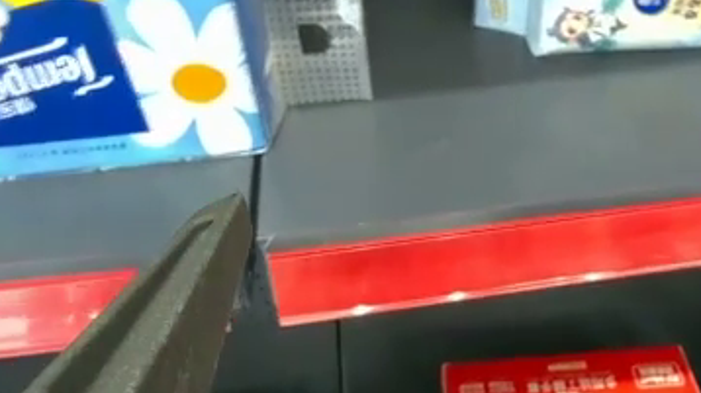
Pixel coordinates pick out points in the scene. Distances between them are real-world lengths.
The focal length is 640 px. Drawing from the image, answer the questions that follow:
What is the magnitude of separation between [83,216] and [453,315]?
526 mm

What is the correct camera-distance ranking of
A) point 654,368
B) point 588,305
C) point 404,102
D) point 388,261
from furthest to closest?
point 588,305, point 654,368, point 404,102, point 388,261

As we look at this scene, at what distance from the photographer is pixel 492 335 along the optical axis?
0.773m

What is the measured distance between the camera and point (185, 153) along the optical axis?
0.401m

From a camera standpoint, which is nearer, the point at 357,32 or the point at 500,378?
the point at 357,32

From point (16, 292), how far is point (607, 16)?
1.286 feet

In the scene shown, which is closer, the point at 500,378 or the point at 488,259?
the point at 488,259

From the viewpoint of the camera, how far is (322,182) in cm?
37.2

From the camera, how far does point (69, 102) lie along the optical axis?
38.1cm

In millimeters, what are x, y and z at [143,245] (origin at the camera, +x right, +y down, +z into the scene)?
(-104, 26, 347)

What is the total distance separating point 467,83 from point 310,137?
0.117 meters

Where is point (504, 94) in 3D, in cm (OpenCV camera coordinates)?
(10.3, -6.8, 42.3)

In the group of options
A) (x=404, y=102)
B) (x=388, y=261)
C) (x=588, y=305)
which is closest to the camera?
(x=388, y=261)

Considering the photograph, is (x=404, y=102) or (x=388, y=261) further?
(x=404, y=102)

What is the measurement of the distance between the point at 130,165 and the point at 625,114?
12.02 inches

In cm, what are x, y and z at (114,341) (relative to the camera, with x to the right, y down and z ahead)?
(-3.3, 2.1, 9.6)

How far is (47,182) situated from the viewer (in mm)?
406

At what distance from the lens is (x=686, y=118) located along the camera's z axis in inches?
14.88

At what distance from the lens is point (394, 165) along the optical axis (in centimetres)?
37.7

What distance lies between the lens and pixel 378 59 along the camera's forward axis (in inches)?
18.87

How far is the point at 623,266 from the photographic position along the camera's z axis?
0.336m

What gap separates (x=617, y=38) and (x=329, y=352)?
52.3cm

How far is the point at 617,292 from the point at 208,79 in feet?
2.052
